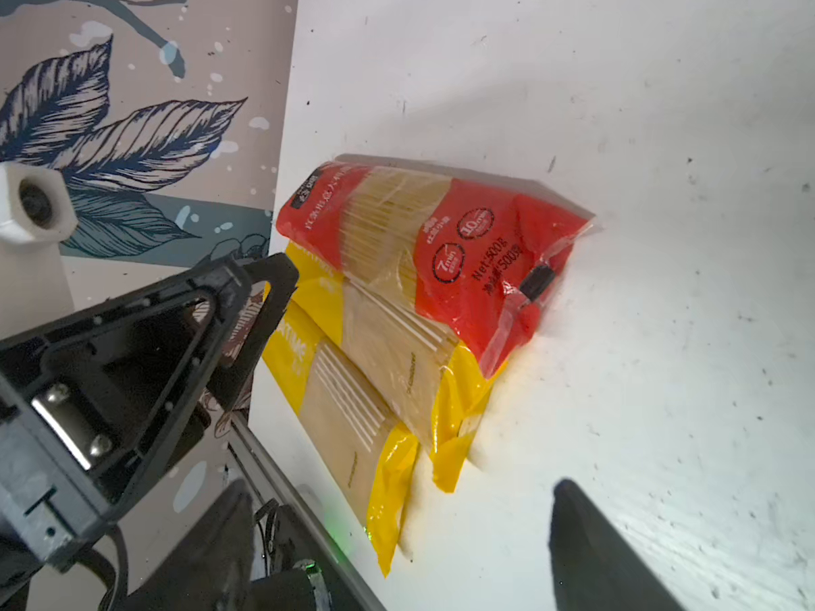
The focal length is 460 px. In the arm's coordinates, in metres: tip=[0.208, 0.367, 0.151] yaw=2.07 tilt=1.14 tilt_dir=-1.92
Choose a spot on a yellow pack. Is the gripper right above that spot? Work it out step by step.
Yellow pack: at (366, 446)
Going straight down, the gripper lands at: (702, 446)
Error right in the picture ≈ -0.206 m
Error up in the picture ≈ -0.016 m
Picture right, in the arm's axes = (cos(yaw), sin(yaw)) = (cos(2.07), sin(2.07)) = (-0.479, 0.878)
Picture up, in the arm's axes = (-sin(yaw), cos(yaw)) = (-0.878, -0.479)
Move = error right × picture right + error up × picture up = -0.206 × (-0.479, 0.878) + (-0.016) × (-0.878, -0.479) = (0.113, -0.173) m
Goal = tip + move = (0.208, 0.367) + (0.113, -0.173) = (0.321, 0.194) m
Distance to move = √(0.113² + (-0.173)²) = 0.207 m
Lined up (within 0.02 m)? 0.207 ≥ 0.02, so no
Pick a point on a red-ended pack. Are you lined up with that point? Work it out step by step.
Red-ended pack: at (461, 250)
Going straight down, the gripper lands at: (702, 446)
Error right in the picture ≈ -0.082 m
Error up in the picture ≈ 0.083 m
Picture right, in the arm's axes = (cos(yaw), sin(yaw)) = (cos(2.07), sin(2.07)) = (-0.479, 0.878)
Picture up, in the arm's axes = (-sin(yaw), cos(yaw)) = (-0.878, -0.479)
Move = error right × picture right + error up × picture up = -0.082 × (-0.479, 0.878) + 0.083 × (-0.878, -0.479) = (-0.034, -0.112) m
Goal = tip + move = (0.208, 0.367) + (-0.034, -0.112) = (0.174, 0.255) m
Distance to move = √((-0.034)² + (-0.112)²) = 0.117 m
Lined up (within 0.02 m)? 0.117 ≥ 0.02, so no
